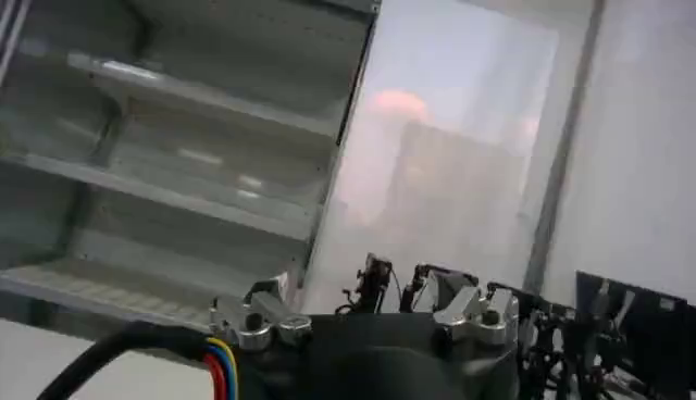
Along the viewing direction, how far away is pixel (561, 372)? 4.2 ft.
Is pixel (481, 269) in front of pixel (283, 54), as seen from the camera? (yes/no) No.
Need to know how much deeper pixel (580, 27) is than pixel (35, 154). 2.6 ft.
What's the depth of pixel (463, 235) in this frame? 5.8 ft.
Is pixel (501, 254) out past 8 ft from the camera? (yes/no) No.
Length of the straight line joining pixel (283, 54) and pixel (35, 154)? 3.1 ft.
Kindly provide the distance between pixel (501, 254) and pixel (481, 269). 0.4 ft.
